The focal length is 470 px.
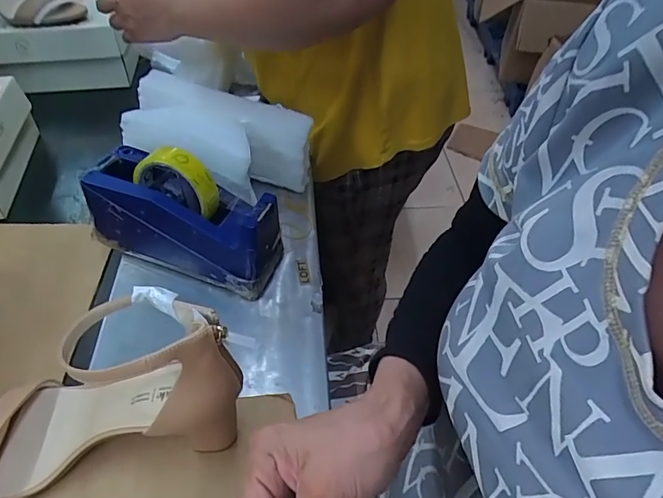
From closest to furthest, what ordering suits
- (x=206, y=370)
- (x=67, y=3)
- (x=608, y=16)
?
(x=608, y=16), (x=206, y=370), (x=67, y=3)

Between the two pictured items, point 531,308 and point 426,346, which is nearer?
point 531,308

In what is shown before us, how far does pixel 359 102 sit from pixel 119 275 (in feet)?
1.239

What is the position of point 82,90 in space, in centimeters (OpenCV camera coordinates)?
(-44.2, -28.1, 81.6)

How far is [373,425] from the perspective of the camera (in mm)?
255

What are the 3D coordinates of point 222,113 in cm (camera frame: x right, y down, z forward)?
(-12.8, -15.8, 54.8)

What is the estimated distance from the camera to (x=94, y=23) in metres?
0.735

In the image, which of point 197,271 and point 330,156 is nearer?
point 197,271

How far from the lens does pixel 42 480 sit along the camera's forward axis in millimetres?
345

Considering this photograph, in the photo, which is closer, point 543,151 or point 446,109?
point 543,151

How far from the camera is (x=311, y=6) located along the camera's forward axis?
48.3 centimetres

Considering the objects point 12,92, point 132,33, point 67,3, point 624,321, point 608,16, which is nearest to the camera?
point 624,321

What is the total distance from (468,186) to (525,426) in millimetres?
1936

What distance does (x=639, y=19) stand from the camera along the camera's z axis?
0.202 meters

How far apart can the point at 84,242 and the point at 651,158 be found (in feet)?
1.812

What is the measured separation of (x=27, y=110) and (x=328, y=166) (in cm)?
46.0

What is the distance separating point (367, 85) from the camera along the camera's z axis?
626mm

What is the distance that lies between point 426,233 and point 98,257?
138.2 cm

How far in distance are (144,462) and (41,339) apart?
0.780 feet

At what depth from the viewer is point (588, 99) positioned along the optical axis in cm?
21.1

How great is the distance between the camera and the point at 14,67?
0.757 meters

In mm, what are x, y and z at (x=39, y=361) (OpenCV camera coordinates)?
(-323, 124, 504)

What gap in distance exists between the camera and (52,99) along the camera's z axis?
2.642 ft
